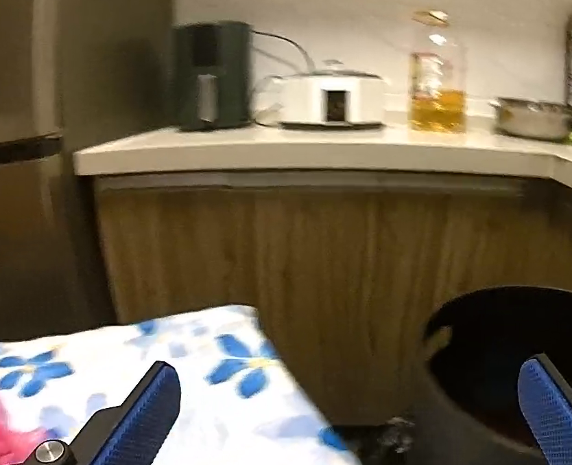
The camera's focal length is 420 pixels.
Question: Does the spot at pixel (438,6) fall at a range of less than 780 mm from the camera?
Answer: Nope.

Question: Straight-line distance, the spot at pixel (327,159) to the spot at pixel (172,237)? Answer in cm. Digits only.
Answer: 35.7

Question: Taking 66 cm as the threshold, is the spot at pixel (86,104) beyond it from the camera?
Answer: Yep.

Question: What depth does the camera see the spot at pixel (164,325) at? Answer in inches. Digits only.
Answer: 18.4

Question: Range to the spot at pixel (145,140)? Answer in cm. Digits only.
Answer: 91.9

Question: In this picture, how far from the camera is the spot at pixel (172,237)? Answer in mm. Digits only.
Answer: 851

